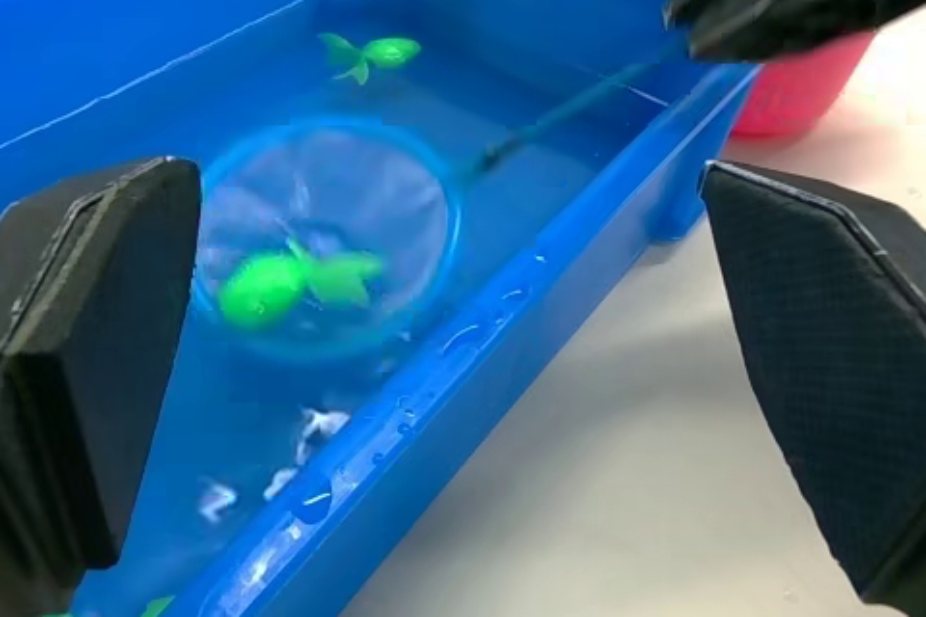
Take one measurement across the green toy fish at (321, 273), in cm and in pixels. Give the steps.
Real size: about 4.6 cm
Endpoints: (216, 297), (380, 261)
Apparent size = sqrt((380 - 216)^2 + (297 - 261)^2) = 168 px
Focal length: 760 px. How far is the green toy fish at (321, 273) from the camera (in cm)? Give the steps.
Depth = focal length * real size / apparent size = 760 * 4.6 / 168 = 20.8 cm
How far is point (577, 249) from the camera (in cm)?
15.7
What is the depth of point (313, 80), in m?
0.31
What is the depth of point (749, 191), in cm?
8.8
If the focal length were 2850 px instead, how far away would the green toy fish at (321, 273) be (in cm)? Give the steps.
Depth = focal length * real size / apparent size = 2850 * 4.6 / 168 = 78.0 cm
